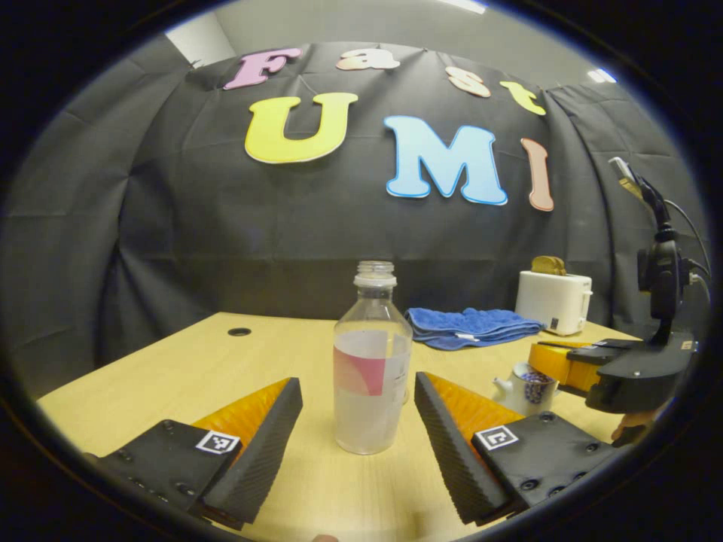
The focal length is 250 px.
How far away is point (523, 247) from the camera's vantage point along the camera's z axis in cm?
65.0

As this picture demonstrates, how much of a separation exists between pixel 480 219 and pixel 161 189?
101.5 centimetres

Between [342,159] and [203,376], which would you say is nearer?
[203,376]

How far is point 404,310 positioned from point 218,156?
0.76 m

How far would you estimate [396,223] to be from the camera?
610 millimetres

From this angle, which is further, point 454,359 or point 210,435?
point 454,359

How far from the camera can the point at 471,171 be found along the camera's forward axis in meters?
0.61

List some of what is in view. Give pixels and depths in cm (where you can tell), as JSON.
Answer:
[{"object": "teapot", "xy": [525, 388], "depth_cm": 20.1}, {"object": "water bottle", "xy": [371, 354]}]

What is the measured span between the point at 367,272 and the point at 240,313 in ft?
1.89

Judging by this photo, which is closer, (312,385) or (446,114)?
(312,385)

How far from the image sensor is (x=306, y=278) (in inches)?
24.04

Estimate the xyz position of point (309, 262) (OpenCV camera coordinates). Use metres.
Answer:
(-0.132, -0.026, 0.606)

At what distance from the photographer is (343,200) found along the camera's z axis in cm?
59.6

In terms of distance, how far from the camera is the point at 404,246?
618 mm

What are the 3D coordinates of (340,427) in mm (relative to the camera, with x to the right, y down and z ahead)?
(-18, 165, 178)

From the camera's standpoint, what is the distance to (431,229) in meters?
0.62

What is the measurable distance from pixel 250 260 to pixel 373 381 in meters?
0.55

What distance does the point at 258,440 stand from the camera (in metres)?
0.07
